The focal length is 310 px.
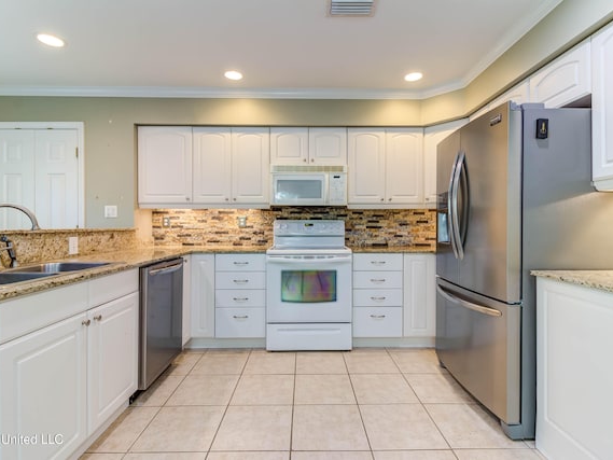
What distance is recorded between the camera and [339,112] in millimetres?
3035

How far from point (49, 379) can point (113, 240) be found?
1.68m

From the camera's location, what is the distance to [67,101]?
9.90 feet

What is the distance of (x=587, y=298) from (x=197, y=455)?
1.91 m

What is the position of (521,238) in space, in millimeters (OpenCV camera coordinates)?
(1107, 44, 1554)

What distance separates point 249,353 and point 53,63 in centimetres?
289

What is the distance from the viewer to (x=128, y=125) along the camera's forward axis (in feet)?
9.94

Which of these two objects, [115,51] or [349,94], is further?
[349,94]

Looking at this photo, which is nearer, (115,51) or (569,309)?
(569,309)

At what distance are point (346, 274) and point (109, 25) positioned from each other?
2.50 metres

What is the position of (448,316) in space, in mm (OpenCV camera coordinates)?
(1029, 623, 2203)

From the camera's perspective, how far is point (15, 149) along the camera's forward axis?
9.91ft

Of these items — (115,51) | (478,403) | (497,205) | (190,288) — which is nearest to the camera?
(497,205)

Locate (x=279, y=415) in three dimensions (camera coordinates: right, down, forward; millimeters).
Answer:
(-157, 1098, 1835)

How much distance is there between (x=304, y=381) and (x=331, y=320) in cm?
66

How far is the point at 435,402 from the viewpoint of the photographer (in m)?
1.95

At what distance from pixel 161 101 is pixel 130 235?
132 cm

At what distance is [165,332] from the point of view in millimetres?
2281

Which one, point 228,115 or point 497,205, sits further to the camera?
point 228,115

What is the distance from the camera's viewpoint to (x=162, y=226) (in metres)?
3.41

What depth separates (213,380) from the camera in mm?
2267

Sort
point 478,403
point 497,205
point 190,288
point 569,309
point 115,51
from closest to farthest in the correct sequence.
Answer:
point 569,309 < point 497,205 < point 478,403 < point 115,51 < point 190,288

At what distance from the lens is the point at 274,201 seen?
3.00m
